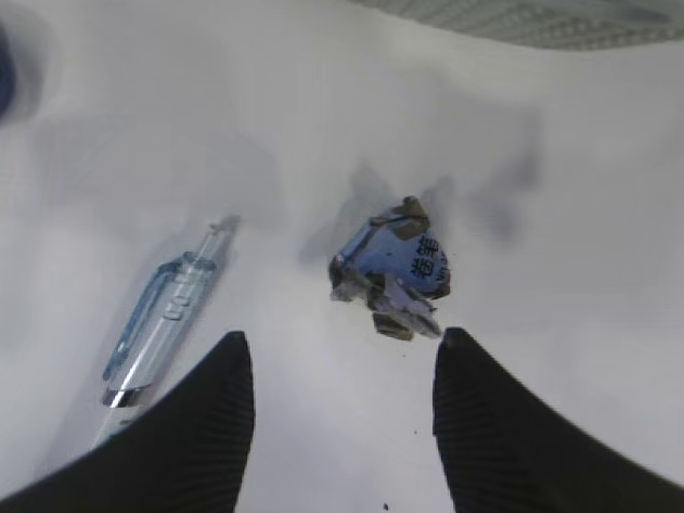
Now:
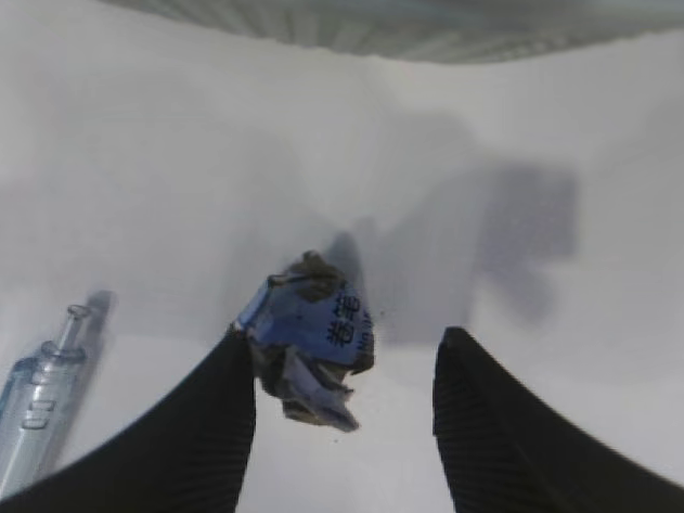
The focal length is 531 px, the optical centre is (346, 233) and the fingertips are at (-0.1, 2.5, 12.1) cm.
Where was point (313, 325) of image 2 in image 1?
[401, 261]
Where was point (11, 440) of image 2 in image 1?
[152, 326]
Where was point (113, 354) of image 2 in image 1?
[234, 268]
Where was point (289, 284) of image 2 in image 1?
[388, 224]
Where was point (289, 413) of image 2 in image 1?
[380, 328]
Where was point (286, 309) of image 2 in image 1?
[381, 246]
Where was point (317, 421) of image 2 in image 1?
[401, 336]
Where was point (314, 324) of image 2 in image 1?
[401, 259]
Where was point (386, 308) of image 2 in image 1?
[458, 251]
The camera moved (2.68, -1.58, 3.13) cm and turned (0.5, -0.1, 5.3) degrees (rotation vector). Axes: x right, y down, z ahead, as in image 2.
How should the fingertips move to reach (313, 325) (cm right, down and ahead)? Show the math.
Match in image 1: (401, 261)
Lens distortion: small
Corrected for the turn = (401, 261) rotated by (-0.5, 0.1, -5.3) degrees = (405, 260)
Shift in x = 405 - 313 = 92 px
Pixels from centre = 405 - 346 = 59 px
Depth = (focal length × move right - pixels from centre × move ahead) / shift = (531 × 2.68 - 59 × 3.13) / 92 = (1423.08 - 184.67) / 92 = 1238.41 / 92 = 13.5 cm
Right of the camera = (x - centre x) × depth / focal length = (313 - 346) × 13.5 / 531 = -0.8 cm
Down from the camera = (y - centre y) × depth / focal length = (325 - 233) × 13.5 / 531 = 2.3 cm
Offset = (right, down, depth) - fingertips = (-0.8, 2.3, 13.5) - (-0.1, 2.5, 12.1) = (-0.7, -0.2, 1.4) cm
Between the fingers? maybe
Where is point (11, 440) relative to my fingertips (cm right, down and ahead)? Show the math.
Match in image 1: (152, 326)
Lens distortion: small
Corrected for the turn = (152, 326) rotated by (-0.5, 0.1, -5.3) degrees = (162, 348)
Shift in x = 162 - 11 = 151 px
Pixels from centre = 162 - 346 = -184 px
Depth = (focal length × move right - pixels from centre × move ahead) / shift = (531 × 2.68 - (-184) × 3.13) / 151 = (1423.08 - (-575.92)) / 151 = 1999 / 151 = 13.2 cm
Right of the camera = (x - centre x) × depth / focal length = (11 - 346) × 13.2 / 531 = -8.3 cm
Down from the camera = (y - centre y) × depth / focal length = (440 - 233) × 13.2 / 531 = 5.1 cm
Offset = (right, down, depth) - fingertips = (-8.3, 5.1, 13.2) - (-0.1, 2.5, 12.1) = (-8.2, 2.6, 1.1) cm
Between the fingers? no
